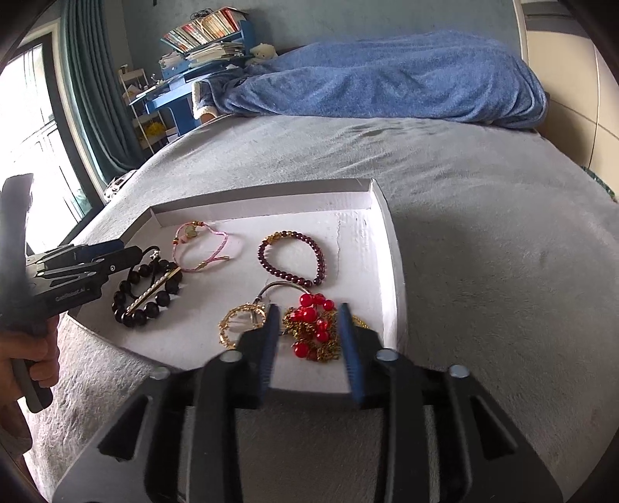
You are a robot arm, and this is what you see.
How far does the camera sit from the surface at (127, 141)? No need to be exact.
1.42 meters
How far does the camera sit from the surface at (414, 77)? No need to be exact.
0.59 meters
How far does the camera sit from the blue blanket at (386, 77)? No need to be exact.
0.60 meters
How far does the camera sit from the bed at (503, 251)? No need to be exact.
0.17 meters
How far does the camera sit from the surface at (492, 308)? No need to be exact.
0.13 meters
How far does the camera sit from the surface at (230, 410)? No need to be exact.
0.06 meters
